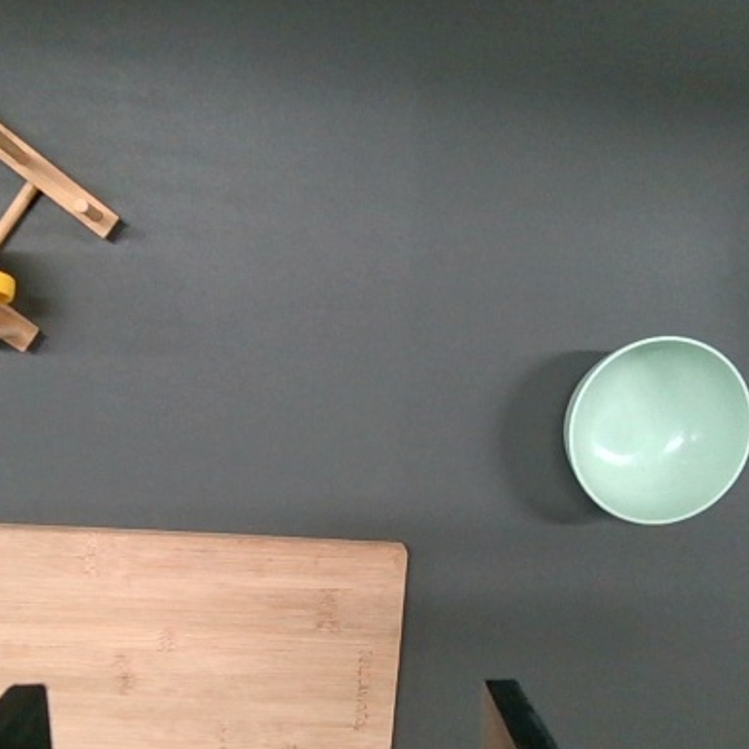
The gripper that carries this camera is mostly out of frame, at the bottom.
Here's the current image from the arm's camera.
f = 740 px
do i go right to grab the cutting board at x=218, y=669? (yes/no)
No.
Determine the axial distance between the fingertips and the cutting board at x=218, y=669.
40.2 centimeters.
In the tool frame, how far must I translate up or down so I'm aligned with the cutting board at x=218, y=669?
Down by 14.6 centimeters.
